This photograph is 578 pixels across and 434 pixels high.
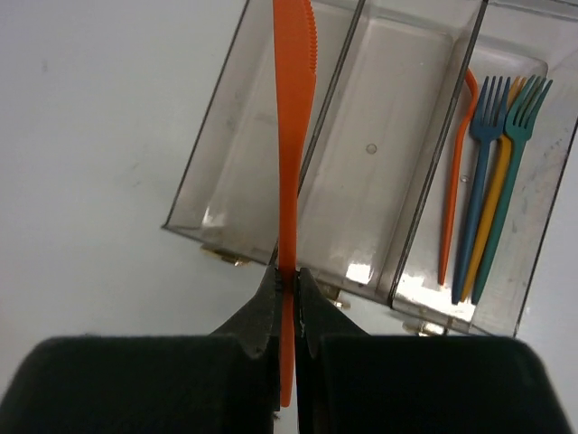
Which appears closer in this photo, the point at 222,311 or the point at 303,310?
the point at 303,310

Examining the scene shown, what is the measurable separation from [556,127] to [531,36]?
7.8cm

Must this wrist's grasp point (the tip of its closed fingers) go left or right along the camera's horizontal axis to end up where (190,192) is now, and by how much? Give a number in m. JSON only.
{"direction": "left", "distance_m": 0.075}

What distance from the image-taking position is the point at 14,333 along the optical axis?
309 mm

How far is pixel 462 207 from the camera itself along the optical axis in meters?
0.28

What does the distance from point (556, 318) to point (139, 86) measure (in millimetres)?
395

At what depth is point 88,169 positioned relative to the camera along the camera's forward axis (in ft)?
1.03

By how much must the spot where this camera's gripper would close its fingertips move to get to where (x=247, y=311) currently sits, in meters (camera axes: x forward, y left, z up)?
(-0.052, 0.010, -0.002)

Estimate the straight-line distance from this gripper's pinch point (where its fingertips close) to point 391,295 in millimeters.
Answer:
102

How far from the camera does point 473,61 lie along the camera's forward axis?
0.947 feet

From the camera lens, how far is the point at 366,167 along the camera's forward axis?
29.0 cm

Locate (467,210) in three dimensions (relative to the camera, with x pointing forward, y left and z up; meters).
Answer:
(0.278, -0.137, 0.007)

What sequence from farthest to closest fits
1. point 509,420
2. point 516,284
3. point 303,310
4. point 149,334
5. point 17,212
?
point 17,212
point 149,334
point 516,284
point 303,310
point 509,420

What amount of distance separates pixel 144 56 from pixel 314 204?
206 millimetres

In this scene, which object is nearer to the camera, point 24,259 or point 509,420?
point 509,420

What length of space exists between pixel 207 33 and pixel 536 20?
0.909 ft

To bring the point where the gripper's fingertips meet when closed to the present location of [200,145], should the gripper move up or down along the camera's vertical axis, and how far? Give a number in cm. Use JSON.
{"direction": "up", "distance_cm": 7.5}

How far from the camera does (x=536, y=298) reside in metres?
0.27

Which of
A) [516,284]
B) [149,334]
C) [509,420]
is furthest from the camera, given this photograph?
[149,334]

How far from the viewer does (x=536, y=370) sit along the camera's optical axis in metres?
0.03

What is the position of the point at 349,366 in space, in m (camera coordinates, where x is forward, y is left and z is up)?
(0.033, -0.005, -0.014)

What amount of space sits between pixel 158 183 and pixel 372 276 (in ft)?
0.65

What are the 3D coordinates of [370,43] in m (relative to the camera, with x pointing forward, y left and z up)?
(0.299, -0.065, 0.149)

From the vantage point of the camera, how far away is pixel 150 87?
317mm

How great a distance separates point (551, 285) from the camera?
271 mm

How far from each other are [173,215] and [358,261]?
145 millimetres
